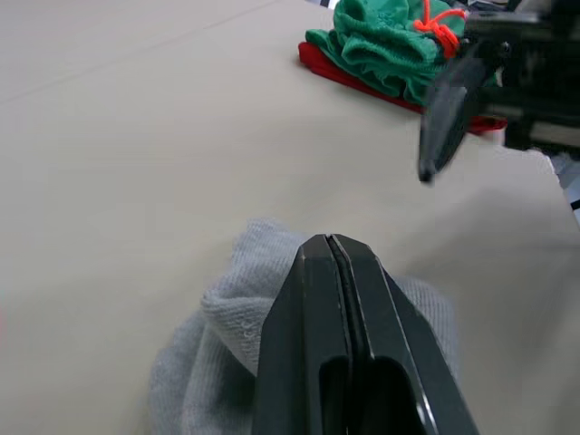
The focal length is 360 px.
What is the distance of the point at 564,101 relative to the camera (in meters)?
0.134

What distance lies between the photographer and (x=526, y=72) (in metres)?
0.137

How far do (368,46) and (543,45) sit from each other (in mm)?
225

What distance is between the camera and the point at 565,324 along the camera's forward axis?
180mm

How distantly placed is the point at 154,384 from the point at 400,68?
0.334 meters

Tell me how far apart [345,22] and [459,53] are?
0.782 ft

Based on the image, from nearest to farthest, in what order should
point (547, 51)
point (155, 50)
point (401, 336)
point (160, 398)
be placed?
point (401, 336) < point (160, 398) < point (547, 51) < point (155, 50)

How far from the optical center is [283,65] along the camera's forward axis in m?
0.366

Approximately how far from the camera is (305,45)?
0.375 m

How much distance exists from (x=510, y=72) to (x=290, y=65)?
265mm

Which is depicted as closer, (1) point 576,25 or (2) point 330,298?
(2) point 330,298

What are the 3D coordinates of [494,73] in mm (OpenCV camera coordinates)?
(84, -58, 144)

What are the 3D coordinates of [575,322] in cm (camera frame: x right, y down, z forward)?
(15.1, 5.5, 18.4)

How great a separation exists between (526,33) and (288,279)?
13.0 centimetres

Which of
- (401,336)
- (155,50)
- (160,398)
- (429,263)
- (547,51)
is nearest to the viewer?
(401,336)

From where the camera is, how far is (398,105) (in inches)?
13.84

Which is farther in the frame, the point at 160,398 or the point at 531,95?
the point at 531,95

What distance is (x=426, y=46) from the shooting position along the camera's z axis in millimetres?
313

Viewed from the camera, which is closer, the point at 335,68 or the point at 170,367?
the point at 170,367

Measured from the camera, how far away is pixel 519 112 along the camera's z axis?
0.143m

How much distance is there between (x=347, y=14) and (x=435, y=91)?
28.2cm

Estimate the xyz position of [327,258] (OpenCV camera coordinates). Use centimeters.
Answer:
(0.8, 0.9, 7.5)

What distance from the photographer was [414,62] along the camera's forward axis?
325mm
